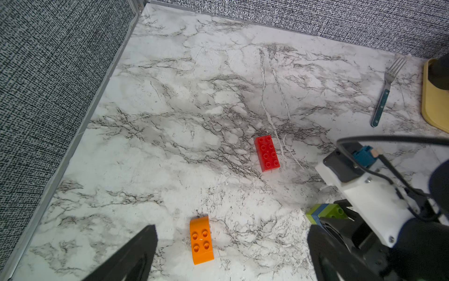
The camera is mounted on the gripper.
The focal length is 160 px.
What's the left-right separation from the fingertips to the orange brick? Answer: left by 44 mm
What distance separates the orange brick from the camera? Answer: roughly 245 mm
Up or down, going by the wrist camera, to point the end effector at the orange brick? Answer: down
